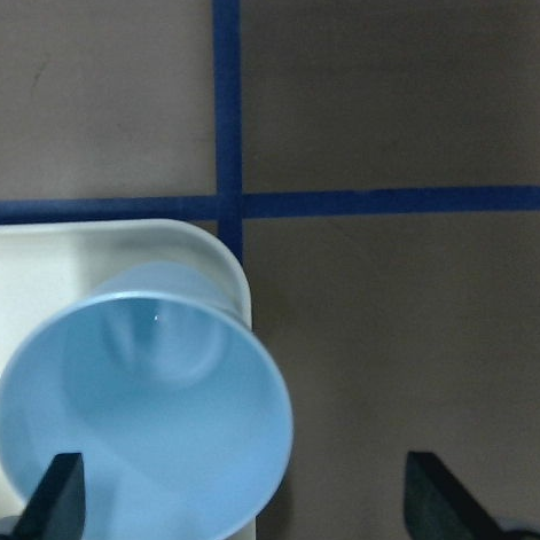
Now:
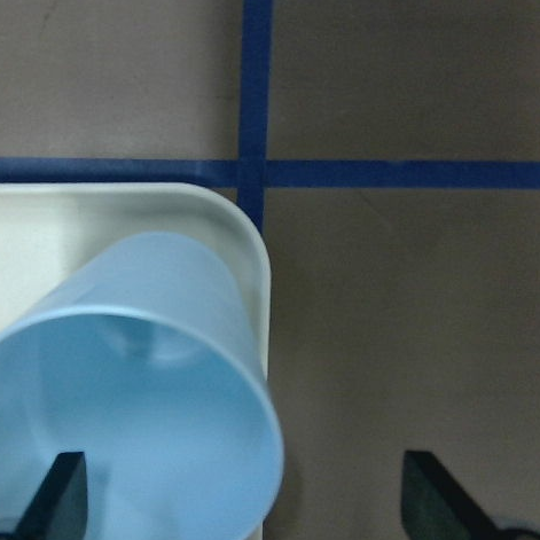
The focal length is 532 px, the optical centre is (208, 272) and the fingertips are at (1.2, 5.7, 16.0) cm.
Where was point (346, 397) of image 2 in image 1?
[334, 407]
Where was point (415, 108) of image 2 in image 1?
[378, 142]
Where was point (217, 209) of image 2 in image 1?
[198, 240]
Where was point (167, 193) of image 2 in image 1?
[152, 227]
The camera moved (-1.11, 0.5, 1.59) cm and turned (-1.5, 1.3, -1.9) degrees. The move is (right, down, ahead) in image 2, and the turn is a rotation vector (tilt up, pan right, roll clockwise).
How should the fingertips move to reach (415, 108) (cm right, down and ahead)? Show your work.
Same point in image 1: (378, 142)
Lens distortion: small
Corrected for the turn = (378, 142) rotated by (1.5, -1.3, 1.9) degrees = (370, 134)
Parallax in x = 370 - 415 = -45 px
Pixels from centre = 370 - 208 = 162 px
Depth = (focal length * move right - pixels from centre * move ahead) / parallax = (532 * (-1.11) - 162 * 1.59) / (-45) = (-590.52 - 257.58) / (-45) = -848.1 / (-45) = 18.8 cm
Right of the camera = (x - centre x) * depth / focal length = (415 - 208) * 18.8 / 532 = 7.3 cm
Down from the camera = (y - centre y) * depth / focal length = (108 - 272) * 18.8 / 532 = -5.8 cm
Offset = (right, down, depth) - fingertips = (7.3, -5.8, 18.8) - (1.2, 5.7, 16.0) = (6.1, -11.5, 2.8) cm
Between the fingers? no
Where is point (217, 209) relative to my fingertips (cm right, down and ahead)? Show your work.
Same point in image 1: (198, 240)
Lens distortion: small
Corrected for the turn = (198, 240) rotated by (1.5, -1.3, 1.9) degrees = (187, 225)
Parallax in x = 187 - 217 = -30 px
Pixels from centre = 187 - 208 = -21 px
Depth = (focal length * move right - pixels from centre * move ahead) / parallax = (532 * (-1.11) - (-21) * 1.59) / (-30) = (-590.52 - (-33.39)) / (-30) = -557.13 / (-30) = 18.6 cm
Right of the camera = (x - centre x) * depth / focal length = (217 - 208) * 18.6 / 532 = 0.3 cm
Down from the camera = (y - centre y) * depth / focal length = (209 - 272) * 18.6 / 532 = -2.2 cm
Offset = (right, down, depth) - fingertips = (0.3, -2.2, 18.6) - (1.2, 5.7, 16.0) = (-0.9, -7.9, 2.6) cm
Between the fingers? no
